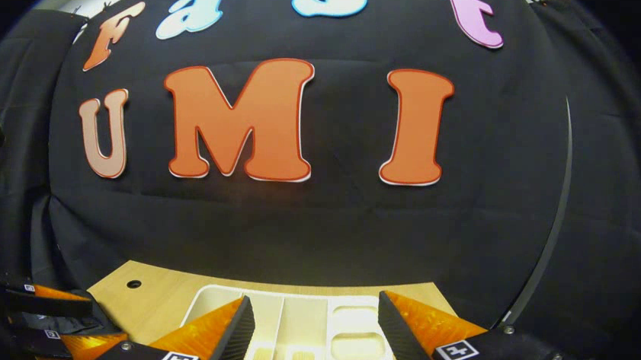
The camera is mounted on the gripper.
Distance of point 386,27 from the lens in mm?

432 millimeters or so.

For the log: distance between the bookshelf at 287,342 and point 366,125 in mm?

It comes to 563 millimeters.

Give me the depth of the bookshelf at 287,342. Report lengths in mm.

417 millimeters.

